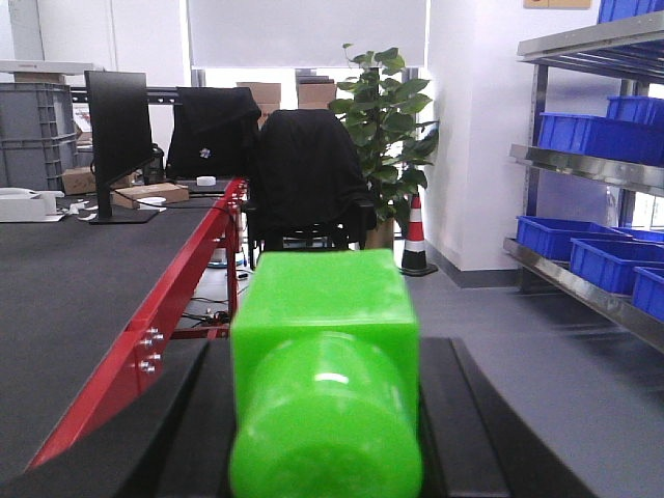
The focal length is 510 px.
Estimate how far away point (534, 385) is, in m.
2.16
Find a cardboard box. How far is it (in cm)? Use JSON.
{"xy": [171, 192], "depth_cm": 195.0}
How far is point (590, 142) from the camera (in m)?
2.27
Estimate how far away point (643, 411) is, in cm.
197.6
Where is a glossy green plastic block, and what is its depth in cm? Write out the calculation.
Pixel: (324, 331)
Edges: (234, 374), (417, 374)
Apparent span = 417 - 234 = 183 px
Actual span ≈ 3.1 cm
Distance = focal length × actual span / apparent span = 510 × 3.1 / 183 = 8.6 cm
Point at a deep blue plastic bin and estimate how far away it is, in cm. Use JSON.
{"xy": [603, 261], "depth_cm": 224.9}
